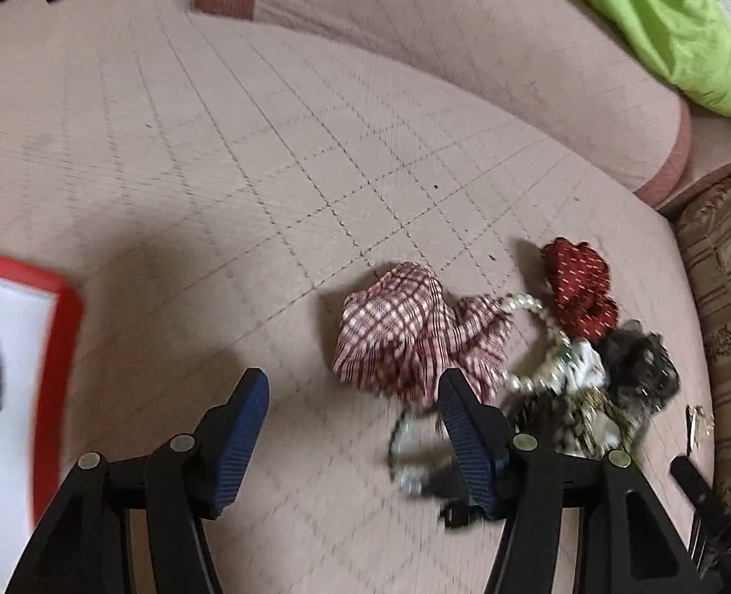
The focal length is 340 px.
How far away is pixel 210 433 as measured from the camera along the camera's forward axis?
79 mm

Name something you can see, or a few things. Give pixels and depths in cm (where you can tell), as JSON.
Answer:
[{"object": "pearl string", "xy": [529, 307]}, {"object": "checked red-white scrunchie", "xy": [413, 338], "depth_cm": 14.5}, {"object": "pink bolster", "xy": [468, 55], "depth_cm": 30.0}]

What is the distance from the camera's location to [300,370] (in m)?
0.15

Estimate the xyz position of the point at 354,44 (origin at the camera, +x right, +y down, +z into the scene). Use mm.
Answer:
(-10, -278, 301)

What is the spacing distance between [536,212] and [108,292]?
1.008 feet

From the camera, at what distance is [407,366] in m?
0.14

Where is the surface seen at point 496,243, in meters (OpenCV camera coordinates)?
(0.092, -0.037, 0.226)

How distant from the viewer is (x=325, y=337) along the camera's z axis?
0.529 ft

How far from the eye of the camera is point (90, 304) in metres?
0.12

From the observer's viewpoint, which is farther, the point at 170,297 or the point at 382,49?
the point at 382,49

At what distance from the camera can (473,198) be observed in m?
0.23

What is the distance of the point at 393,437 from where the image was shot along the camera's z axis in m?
0.15

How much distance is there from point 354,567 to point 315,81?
12.63 inches

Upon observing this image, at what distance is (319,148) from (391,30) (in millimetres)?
215

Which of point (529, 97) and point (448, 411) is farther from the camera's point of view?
point (529, 97)

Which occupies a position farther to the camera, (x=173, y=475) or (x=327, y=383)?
(x=327, y=383)

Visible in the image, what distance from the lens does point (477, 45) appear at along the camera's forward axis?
0.29m

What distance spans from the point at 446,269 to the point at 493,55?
288 mm
